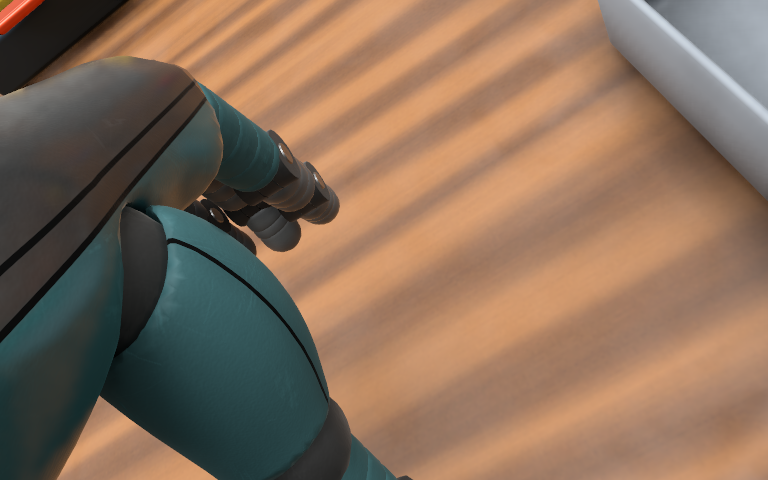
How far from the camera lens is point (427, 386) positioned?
0.299 m

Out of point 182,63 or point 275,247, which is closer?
point 275,247

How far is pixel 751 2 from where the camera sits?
30.1 centimetres

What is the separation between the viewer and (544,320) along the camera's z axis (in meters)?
0.286

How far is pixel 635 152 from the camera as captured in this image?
0.301 m

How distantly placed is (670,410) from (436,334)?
107 mm

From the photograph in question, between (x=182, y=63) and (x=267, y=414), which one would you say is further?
(x=182, y=63)

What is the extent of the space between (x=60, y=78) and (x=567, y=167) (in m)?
0.254

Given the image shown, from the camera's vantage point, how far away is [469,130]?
355 millimetres

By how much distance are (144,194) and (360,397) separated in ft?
0.772

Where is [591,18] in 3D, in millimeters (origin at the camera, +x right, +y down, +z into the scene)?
(113, -120, 349)

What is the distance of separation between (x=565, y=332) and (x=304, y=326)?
19.8 centimetres

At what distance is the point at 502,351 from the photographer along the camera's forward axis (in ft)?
0.947

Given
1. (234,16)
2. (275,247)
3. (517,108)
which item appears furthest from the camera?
(234,16)

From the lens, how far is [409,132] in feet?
1.235

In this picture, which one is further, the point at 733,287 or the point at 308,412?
the point at 733,287

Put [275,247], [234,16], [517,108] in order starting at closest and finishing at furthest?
[275,247]
[517,108]
[234,16]

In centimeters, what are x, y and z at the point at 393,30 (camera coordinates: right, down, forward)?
(0.6, -13.8, 42.5)

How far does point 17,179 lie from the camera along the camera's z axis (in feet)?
0.230

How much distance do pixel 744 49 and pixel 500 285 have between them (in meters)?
0.154

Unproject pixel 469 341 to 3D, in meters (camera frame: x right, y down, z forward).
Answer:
(0.040, 0.047, 0.299)

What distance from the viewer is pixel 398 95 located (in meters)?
0.395

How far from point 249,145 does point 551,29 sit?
0.844 feet
